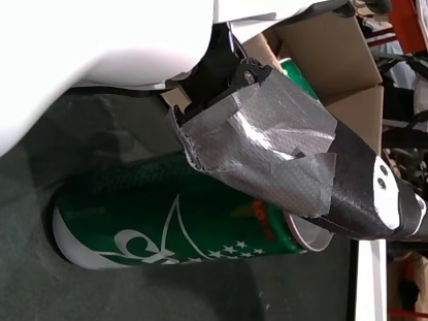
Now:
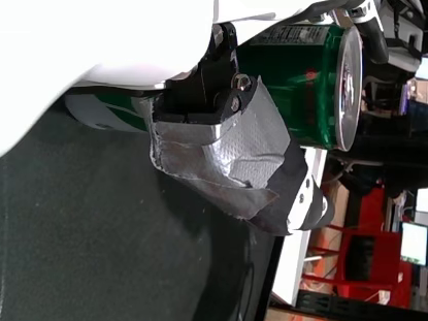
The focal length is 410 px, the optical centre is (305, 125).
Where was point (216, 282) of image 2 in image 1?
out of view
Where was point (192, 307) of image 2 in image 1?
out of view
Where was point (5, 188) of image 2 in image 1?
out of view
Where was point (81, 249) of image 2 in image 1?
out of view
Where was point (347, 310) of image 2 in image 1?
out of view
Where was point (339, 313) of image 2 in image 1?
out of view
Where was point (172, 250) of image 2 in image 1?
out of view
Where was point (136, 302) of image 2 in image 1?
out of view
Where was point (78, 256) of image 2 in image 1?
out of view
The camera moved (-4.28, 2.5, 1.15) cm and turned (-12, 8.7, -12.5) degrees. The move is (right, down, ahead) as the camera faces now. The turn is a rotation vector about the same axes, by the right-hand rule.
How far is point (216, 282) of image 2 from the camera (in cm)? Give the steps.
Same point in image 1: out of view, so can't triangulate
Depth by eye ≈ 34.7 cm
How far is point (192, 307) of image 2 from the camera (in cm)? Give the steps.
Same point in image 1: out of view, so can't triangulate
Depth by eye ≈ 31.3 cm
